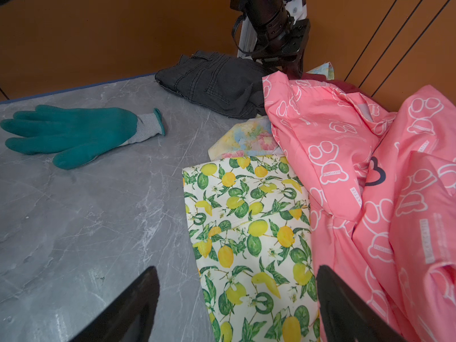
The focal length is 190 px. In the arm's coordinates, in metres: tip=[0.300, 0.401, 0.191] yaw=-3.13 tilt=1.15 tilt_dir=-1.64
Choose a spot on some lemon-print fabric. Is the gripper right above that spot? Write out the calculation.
Lemon-print fabric: pixel (251, 237)
Going straight down, the gripper lands at: (209, 306)
Offset right in the picture ≈ 0.043 m
Offset up in the picture ≈ 0.063 m
Picture right, in the arm's axes = (cos(yaw), sin(yaw)) = (cos(-3.13), sin(-3.13)) = (-1.000, -0.012)
Picture up, in the arm's axes = (-sin(yaw), cos(yaw)) = (0.012, -1.000)
Move = offset right × picture right + offset up × picture up = 0.043 × (-1.000, -0.012) + 0.063 × (0.012, -1.000) = (-0.042, -0.064) m
Target = tip + move = (0.300, 0.401) + (-0.042, -0.064) = (0.258, 0.337) m
Length of the move = √((-0.042)² + (-0.064)²) = 0.077 m
Lined up (within 0.02 m)? 0.077 ≥ 0.02, so no
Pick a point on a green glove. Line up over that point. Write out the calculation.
Green glove: pixel (71, 133)
Going straight down, the gripper lands at: (209, 306)
Offset right in the picture ≈ -0.242 m
Offset up in the picture ≈ 0.213 m
Picture right, in the arm's axes = (cos(yaw), sin(yaw)) = (cos(-3.13), sin(-3.13)) = (-1.000, -0.012)
Picture up, in the arm's axes = (-sin(yaw), cos(yaw)) = (0.012, -1.000)
Move = offset right × picture right + offset up × picture up = -0.242 × (-1.000, -0.012) + 0.213 × (0.012, -1.000) = (0.245, -0.210) m
Target = tip + move = (0.300, 0.401) + (0.245, -0.210) = (0.545, 0.191) m
Length of the move = √(0.245² + (-0.210)²) = 0.323 m
Already lined up (within 0.02 m)? 0.323 ≥ 0.02, so no
